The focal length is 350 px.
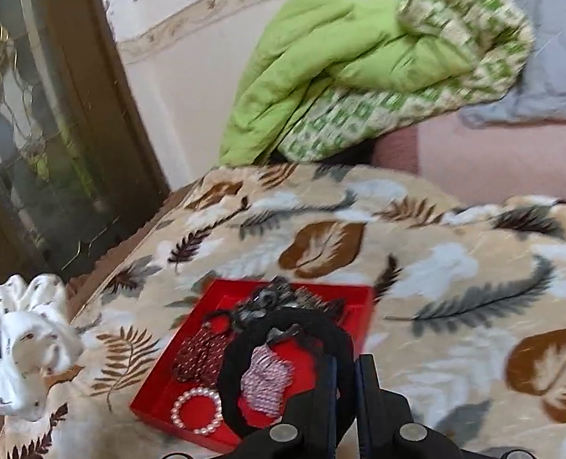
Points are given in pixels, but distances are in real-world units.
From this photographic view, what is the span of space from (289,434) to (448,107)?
607mm

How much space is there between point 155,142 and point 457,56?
3.479ft

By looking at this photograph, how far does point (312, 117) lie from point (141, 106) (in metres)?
0.749

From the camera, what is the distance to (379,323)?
39.9cm

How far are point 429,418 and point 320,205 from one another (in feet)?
1.436

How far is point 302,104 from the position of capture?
74.1 cm

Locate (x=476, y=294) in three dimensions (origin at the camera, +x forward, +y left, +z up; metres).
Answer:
(0.378, -0.240, -0.077)

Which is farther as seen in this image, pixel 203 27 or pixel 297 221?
pixel 203 27

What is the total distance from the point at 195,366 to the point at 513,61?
2.164 ft

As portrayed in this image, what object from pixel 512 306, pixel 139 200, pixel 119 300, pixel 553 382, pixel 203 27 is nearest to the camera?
pixel 553 382

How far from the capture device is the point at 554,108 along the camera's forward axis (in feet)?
1.359

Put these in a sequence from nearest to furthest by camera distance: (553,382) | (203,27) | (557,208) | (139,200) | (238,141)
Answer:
(553,382), (557,208), (238,141), (203,27), (139,200)

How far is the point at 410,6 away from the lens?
1.603ft

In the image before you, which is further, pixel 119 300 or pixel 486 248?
pixel 119 300

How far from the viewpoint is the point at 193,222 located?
2.453 feet

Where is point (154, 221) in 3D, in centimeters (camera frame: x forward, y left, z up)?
(82.9, 32.2, 2.8)

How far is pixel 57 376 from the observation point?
0.451 m

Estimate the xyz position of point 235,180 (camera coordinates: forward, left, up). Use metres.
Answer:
(0.809, 0.113, 0.116)

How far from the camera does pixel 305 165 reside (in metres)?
0.731

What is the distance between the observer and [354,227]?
51.3 centimetres

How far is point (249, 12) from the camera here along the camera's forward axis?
0.859 meters

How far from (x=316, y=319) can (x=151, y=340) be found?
17.27 inches

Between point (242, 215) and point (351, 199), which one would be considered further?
point (242, 215)
